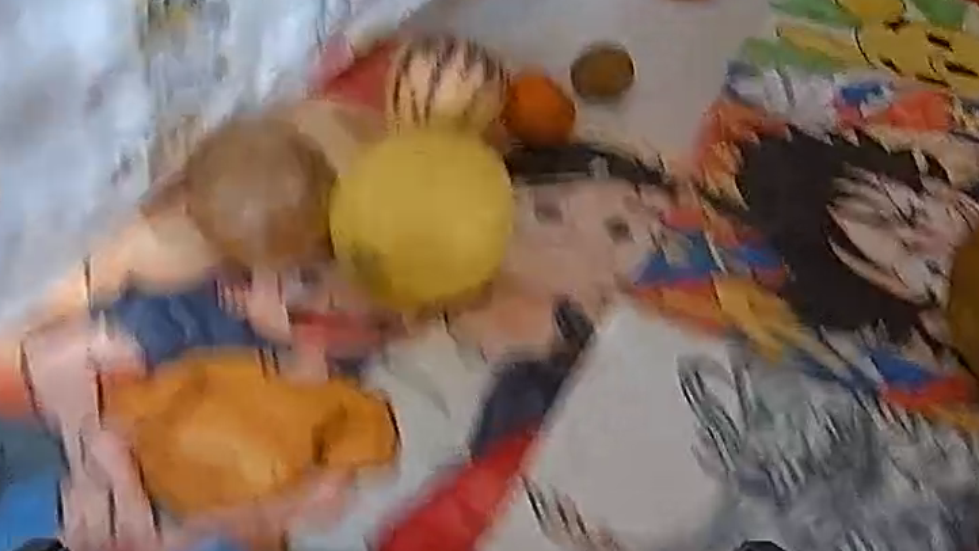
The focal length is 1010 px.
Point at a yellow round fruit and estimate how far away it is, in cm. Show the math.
Position in the image: (426, 200)
Endpoints: (330, 219), (513, 219)
Apparent span = 513 - 330 = 183 px
Physical span: about 5.4 cm
Depth = focal length * physical span / apparent span = 1010 * 5.4 / 183 = 29.8 cm
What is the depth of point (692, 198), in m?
0.374
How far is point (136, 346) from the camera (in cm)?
28.1
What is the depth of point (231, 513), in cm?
23.1
